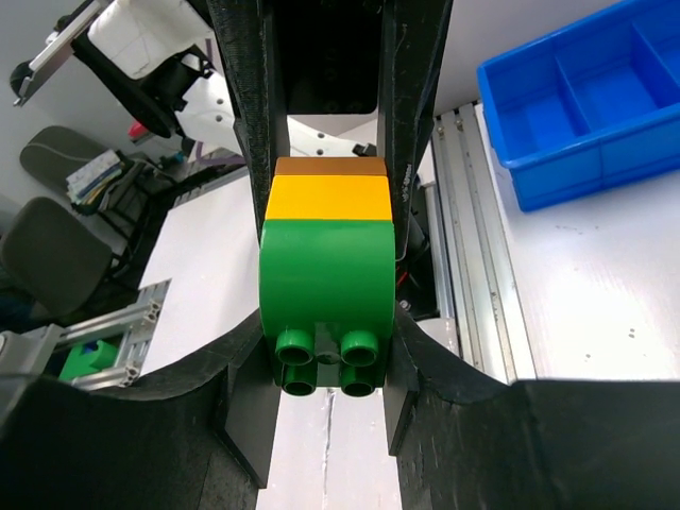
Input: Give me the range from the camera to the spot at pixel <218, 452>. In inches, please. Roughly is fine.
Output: 3 inches from the camera.
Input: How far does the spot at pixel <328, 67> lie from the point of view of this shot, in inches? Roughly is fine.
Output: Depth: 6 inches.
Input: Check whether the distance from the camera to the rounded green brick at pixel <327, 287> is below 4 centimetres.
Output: No.
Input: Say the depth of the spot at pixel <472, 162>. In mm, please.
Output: The camera is 574 millimetres from the spot at pixel <472, 162>.
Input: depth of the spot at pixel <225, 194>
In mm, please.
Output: Estimated at 834 millimetres.
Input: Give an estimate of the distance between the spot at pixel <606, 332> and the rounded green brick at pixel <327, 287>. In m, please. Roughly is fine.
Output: Straight line: 0.36 metres.
